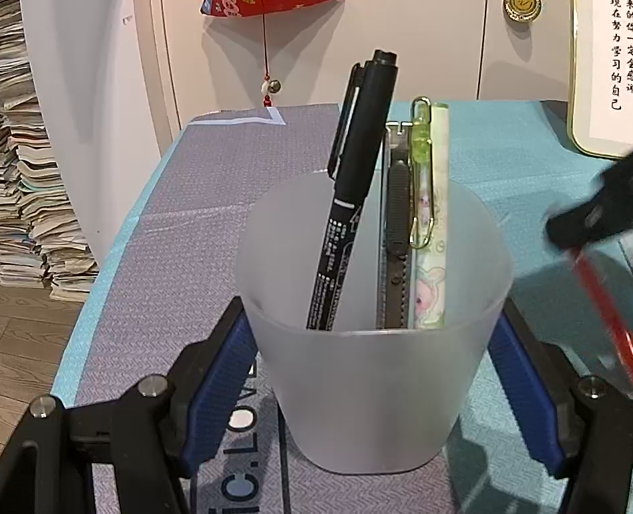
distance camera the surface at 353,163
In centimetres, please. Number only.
12.2

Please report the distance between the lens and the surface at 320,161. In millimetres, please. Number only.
335

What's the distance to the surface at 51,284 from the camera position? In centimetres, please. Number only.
95.2

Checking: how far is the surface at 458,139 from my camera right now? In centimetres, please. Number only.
35.0

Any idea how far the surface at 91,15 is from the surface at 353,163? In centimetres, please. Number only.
59.7

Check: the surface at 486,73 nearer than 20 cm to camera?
No

